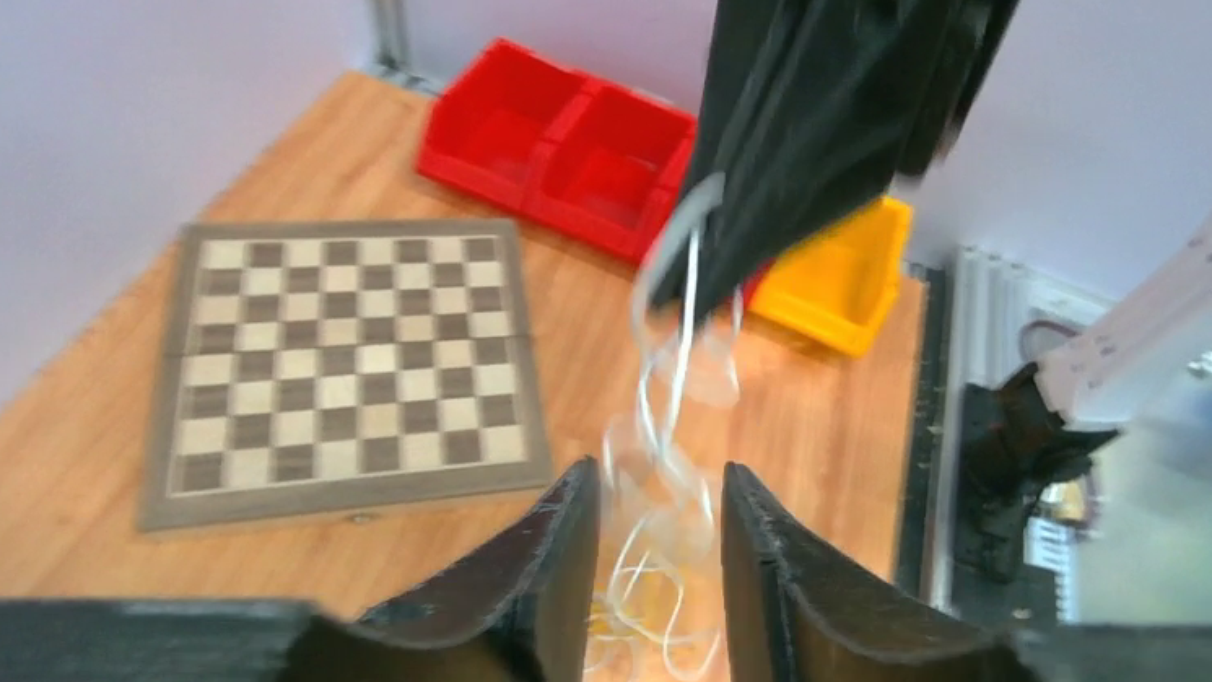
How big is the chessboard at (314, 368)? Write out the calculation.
Physical span: about 28.6 cm
Edges: (160, 378), (532, 355)
Span in the image = sqrt((532 - 160)^2 + (378 - 355)^2) = 373 px
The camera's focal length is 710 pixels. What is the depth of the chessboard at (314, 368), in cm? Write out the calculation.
Distance from the camera = focal length * physical span / span in the image = 710 * 28.6 / 373 = 54.4 cm
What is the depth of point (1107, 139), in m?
0.70
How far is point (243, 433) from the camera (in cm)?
52.9
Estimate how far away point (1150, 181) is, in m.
0.72
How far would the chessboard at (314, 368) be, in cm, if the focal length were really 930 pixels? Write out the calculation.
Distance from the camera = focal length * physical span / span in the image = 930 * 28.6 / 373 = 71.3 cm
